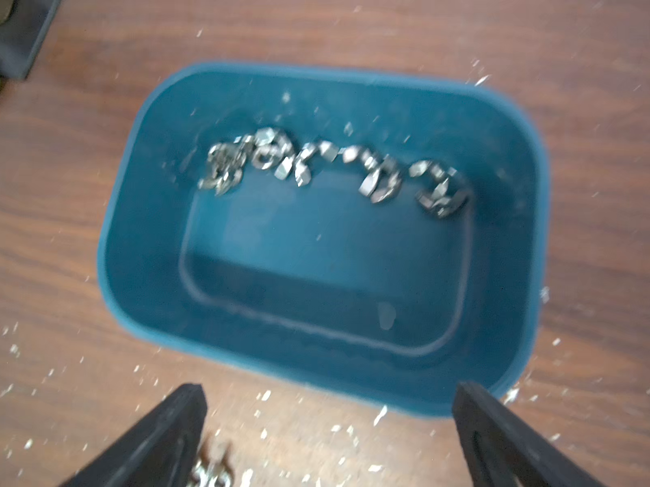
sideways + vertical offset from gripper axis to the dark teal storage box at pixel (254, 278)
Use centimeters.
It's 5.2 centimeters to the left and 3.4 centimeters down in the gripper's frame.
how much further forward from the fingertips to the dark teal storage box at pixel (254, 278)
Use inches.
4.9 inches along the approach axis.
